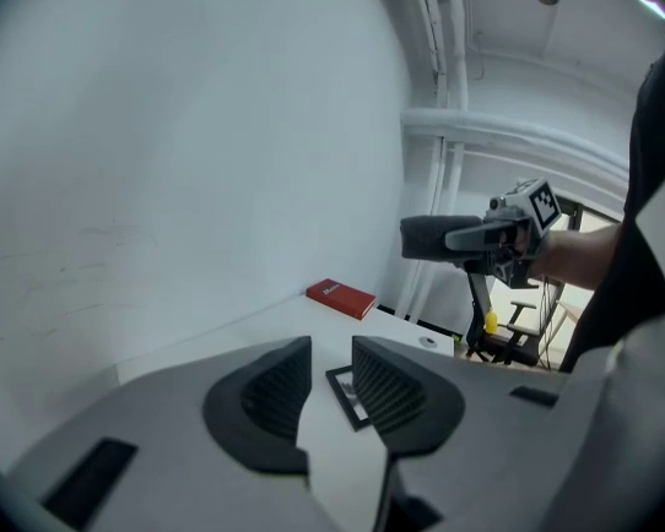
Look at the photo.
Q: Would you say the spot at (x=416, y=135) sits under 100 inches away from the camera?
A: Yes
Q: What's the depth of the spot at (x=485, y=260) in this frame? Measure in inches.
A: 9.3
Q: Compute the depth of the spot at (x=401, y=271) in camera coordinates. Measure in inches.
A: 77.6
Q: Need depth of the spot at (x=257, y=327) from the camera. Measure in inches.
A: 20.1
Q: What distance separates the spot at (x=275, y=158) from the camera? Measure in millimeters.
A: 460
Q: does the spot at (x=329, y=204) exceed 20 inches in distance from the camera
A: Yes
